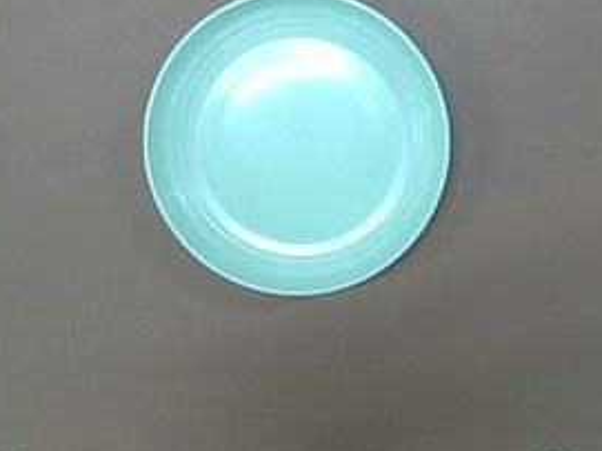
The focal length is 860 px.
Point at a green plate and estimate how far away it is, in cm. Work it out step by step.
Location: (298, 143)
Edge pixels: (188, 33), (405, 250)
Span in the image = sqrt((405 - 188)^2 + (250 - 33)^2) = 307 px
Actual span: about 19.8 cm
Distance from the camera = focal length * actual span / span in the image = 860 * 19.8 / 307 = 55.5 cm
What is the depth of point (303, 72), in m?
0.567
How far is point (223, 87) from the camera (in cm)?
57.0
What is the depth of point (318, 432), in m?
0.589
